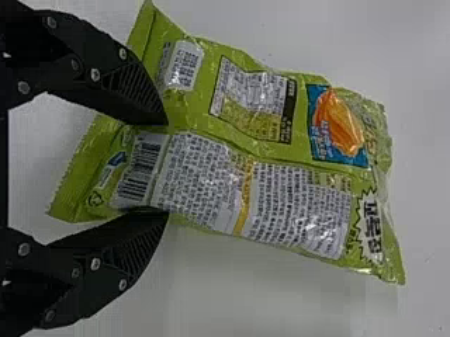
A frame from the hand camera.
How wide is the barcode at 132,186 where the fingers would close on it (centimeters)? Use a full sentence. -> The true width of the barcode at 132,186 is 1.5 centimeters.
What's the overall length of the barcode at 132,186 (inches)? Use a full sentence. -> Measured along its longest side, the barcode at 132,186 is about 1.3 inches.
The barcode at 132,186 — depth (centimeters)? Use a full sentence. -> The barcode at 132,186 is at a depth of 17.4 centimeters.
